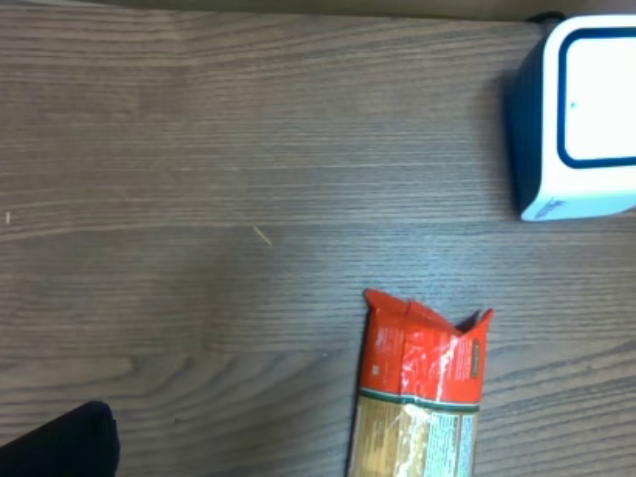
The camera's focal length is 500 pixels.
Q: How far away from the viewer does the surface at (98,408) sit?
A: Seen from the camera, the surface at (98,408) lies at a depth of 94 millimeters.
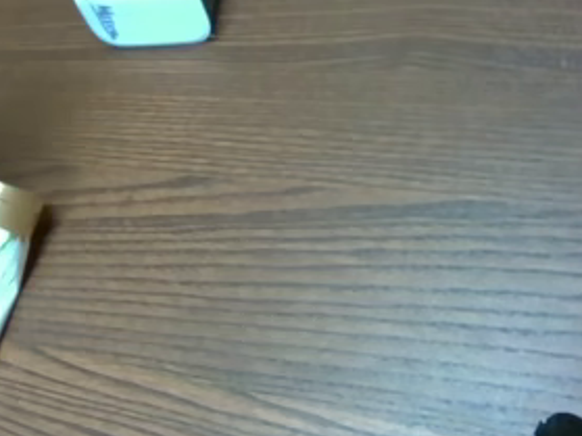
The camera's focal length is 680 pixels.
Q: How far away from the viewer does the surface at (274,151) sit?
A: Seen from the camera, the surface at (274,151) lies at a depth of 412 millimeters.
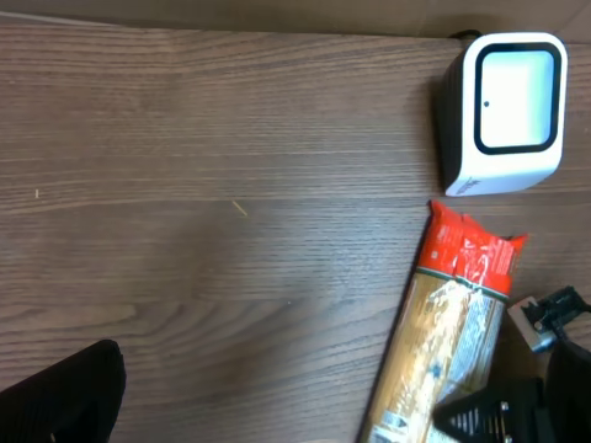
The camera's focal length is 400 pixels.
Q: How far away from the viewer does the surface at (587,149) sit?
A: Seen from the camera, the surface at (587,149) lies at a depth of 382 millimeters.
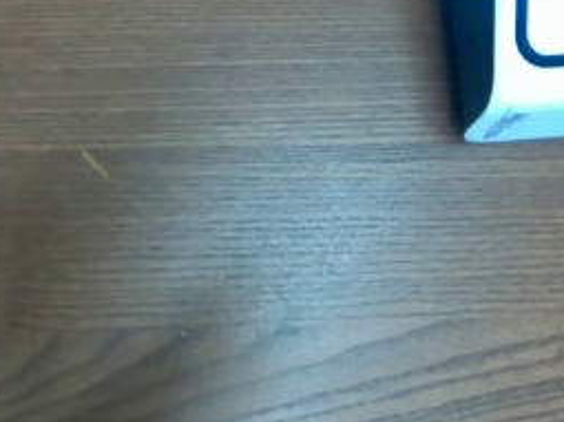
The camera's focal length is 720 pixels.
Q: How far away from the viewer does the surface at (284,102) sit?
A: Seen from the camera, the surface at (284,102) lies at a depth of 373 millimeters.
